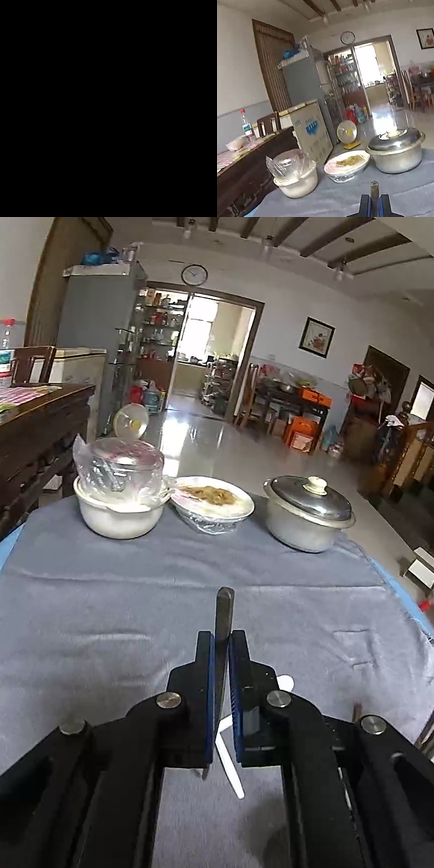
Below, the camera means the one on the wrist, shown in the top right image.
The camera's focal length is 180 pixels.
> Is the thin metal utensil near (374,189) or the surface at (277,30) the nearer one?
thin metal utensil near (374,189)
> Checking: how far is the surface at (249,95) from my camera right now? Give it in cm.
235
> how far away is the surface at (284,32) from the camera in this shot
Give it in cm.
379
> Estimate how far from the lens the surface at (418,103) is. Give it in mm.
4175
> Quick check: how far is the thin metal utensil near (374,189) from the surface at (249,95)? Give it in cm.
250
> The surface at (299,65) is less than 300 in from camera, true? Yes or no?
Yes.
